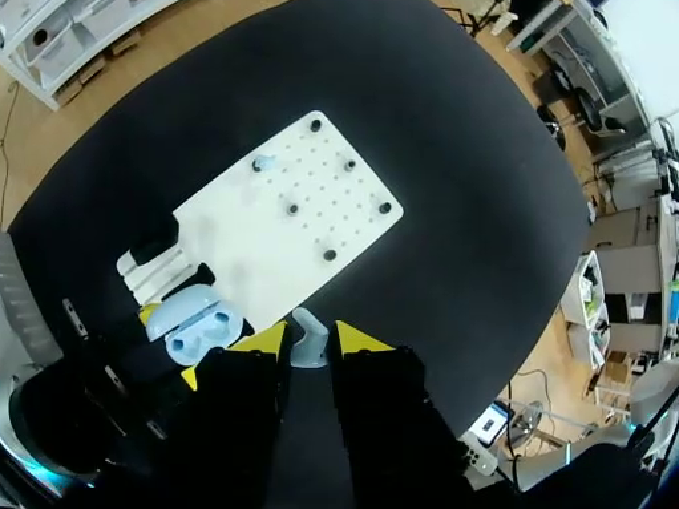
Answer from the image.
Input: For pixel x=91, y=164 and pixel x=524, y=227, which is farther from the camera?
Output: Pixel x=524, y=227
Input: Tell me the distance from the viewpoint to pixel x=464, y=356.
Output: 33.4cm
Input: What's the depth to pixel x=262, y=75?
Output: 28.8cm
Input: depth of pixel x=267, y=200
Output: 28.0cm
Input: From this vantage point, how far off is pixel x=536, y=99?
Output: 147.9cm
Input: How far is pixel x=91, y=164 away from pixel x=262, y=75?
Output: 25.3cm
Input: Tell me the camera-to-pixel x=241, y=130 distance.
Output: 28.1cm
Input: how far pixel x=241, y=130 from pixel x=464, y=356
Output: 39.7cm
